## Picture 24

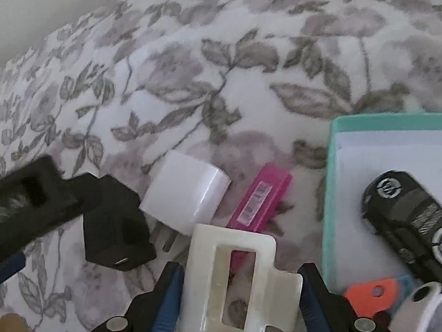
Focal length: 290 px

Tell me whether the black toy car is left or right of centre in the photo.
right
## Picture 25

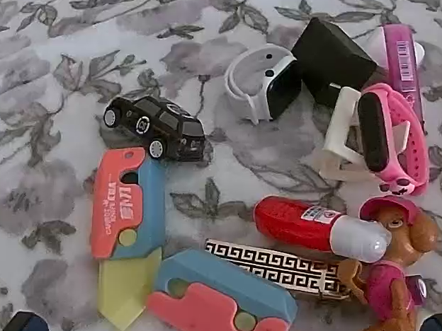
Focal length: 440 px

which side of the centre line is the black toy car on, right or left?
left
